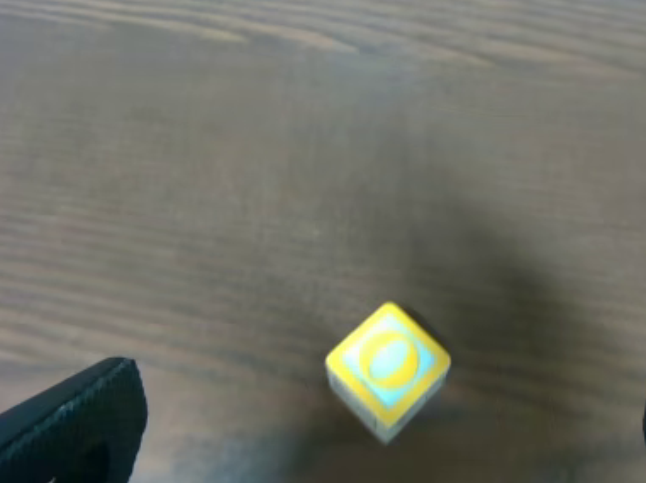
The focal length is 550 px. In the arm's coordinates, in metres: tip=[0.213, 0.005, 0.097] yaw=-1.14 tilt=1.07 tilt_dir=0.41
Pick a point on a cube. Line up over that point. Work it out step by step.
Cube: pixel (389, 365)
Going straight down, the gripper lands at: (371, 481)
Error right in the picture ≈ 0.004 m
Error up in the picture ≈ 0.029 m
Picture right, in the arm's axes = (cos(yaw), sin(yaw)) = (cos(-1.14), sin(-1.14)) = (0.418, -0.909)
Picture up, in the arm's axes = (-sin(yaw), cos(yaw)) = (0.909, 0.418)
Move = error right * picture right + error up * picture up = 0.004 * (0.418, -0.909) + 0.029 * (0.909, 0.418) = (0.028, 0.008) m
Target = tip + move = (0.213, 0.005) + (0.028, 0.008) = (0.241, 0.013) m
Distance to move = sqrt(0.028^2 + 0.008^2) = 0.029 m
Already lined up (within 0.02 m)? 0.029 >= 0.02, so no
